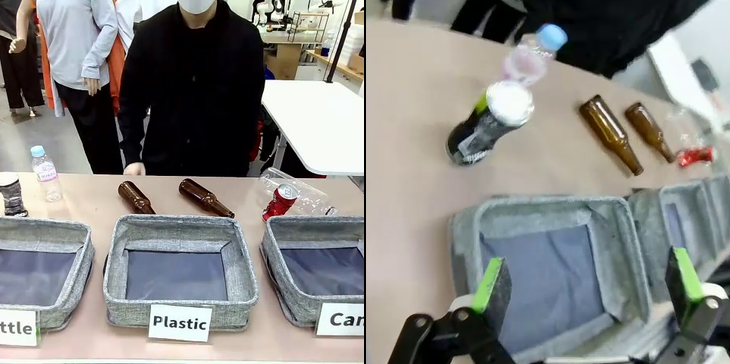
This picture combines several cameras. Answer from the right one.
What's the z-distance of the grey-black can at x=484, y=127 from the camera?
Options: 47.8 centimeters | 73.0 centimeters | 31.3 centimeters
31.3 centimeters

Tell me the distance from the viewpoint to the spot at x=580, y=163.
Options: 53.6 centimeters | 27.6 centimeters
53.6 centimeters

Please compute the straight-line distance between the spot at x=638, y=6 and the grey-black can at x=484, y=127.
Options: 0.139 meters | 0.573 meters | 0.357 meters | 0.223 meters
0.573 meters

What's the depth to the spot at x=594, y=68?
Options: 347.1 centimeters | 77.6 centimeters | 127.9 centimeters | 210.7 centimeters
77.6 centimeters

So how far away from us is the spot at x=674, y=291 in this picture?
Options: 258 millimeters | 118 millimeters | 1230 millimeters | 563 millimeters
118 millimeters

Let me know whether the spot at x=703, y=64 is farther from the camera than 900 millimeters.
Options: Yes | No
Yes

